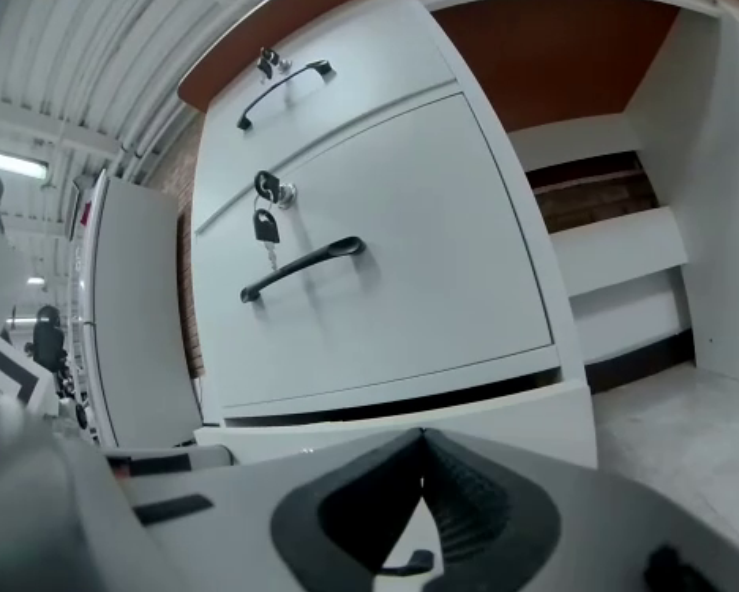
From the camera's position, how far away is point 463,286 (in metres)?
0.122

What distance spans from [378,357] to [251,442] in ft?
0.359

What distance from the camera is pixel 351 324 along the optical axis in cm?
15.2

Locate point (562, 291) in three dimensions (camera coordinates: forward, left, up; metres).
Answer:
(0.097, -0.098, 0.004)

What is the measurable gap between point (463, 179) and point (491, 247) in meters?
0.045

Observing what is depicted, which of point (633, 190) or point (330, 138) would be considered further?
point (633, 190)

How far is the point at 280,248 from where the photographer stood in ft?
0.607

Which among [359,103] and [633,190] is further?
[633,190]

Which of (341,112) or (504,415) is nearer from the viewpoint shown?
(504,415)

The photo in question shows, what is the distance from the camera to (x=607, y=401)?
36.1cm

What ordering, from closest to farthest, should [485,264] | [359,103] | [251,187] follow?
[485,264] → [359,103] → [251,187]

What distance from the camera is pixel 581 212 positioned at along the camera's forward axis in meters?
0.501

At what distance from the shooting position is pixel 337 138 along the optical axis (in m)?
0.171

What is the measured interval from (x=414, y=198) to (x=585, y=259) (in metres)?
0.492

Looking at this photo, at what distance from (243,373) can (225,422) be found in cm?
7.8

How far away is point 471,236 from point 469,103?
3.76 inches

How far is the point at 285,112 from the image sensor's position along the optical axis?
7.91 inches

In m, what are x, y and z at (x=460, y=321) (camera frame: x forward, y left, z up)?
(0.122, -0.049, -0.014)

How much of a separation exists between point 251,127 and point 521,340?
312 millimetres

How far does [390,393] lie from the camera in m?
0.137

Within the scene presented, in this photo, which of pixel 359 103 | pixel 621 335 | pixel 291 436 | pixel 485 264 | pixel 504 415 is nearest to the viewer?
pixel 504 415

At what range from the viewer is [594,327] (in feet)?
1.431

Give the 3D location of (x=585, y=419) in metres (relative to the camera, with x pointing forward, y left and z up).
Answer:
(0.076, -0.101, -0.060)
